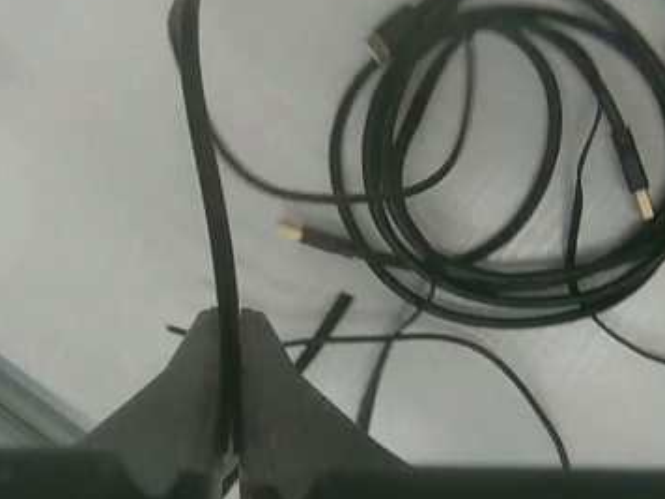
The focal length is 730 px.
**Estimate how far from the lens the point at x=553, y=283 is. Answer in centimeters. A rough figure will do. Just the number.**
33

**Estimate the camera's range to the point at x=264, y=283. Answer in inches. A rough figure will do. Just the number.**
14

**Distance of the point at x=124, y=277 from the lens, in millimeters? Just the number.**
366

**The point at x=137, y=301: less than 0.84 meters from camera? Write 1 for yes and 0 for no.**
1

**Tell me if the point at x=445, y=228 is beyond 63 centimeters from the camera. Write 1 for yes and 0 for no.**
0

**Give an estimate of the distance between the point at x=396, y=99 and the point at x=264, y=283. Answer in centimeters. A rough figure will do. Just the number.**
11

